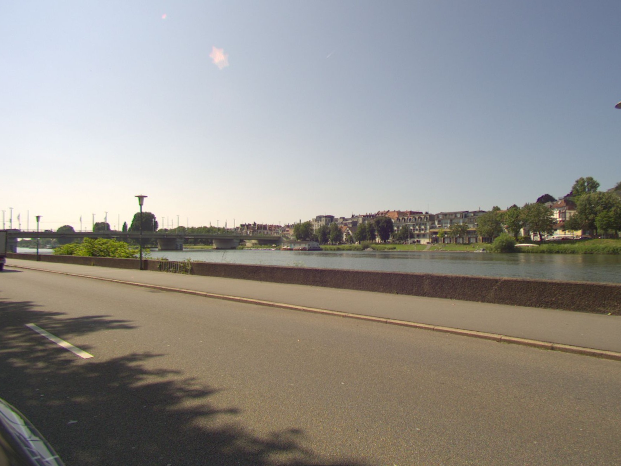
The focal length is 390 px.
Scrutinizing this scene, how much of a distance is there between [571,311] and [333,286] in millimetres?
6334

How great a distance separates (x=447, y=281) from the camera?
9479mm

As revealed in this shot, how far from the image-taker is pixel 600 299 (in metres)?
7.35

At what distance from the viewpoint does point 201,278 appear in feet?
55.2

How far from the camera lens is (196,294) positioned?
1193 centimetres

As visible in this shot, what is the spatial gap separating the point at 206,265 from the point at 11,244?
14.0 m

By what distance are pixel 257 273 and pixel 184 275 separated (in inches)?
203

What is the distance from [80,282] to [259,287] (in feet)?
30.1

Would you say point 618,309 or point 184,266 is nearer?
point 618,309

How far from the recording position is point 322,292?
11326mm

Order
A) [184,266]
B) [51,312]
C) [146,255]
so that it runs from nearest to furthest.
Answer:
[51,312]
[184,266]
[146,255]

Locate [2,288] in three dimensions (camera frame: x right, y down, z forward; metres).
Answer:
(-10.88, 1.92, 14.20)

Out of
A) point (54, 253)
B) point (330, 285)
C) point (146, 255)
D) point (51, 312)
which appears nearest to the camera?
point (51, 312)

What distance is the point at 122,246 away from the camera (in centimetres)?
2831

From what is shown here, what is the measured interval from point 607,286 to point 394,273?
4730 millimetres

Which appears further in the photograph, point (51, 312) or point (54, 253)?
point (54, 253)

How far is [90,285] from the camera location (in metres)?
15.6

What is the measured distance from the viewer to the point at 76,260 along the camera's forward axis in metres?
28.5

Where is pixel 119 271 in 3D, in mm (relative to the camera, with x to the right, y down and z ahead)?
(-10731, 2100, 22351)

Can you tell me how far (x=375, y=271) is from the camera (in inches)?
448

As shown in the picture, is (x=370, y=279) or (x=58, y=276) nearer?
(x=370, y=279)

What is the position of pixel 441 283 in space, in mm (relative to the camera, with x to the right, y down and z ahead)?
(3302, 1238, 9586)

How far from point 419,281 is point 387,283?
98 centimetres
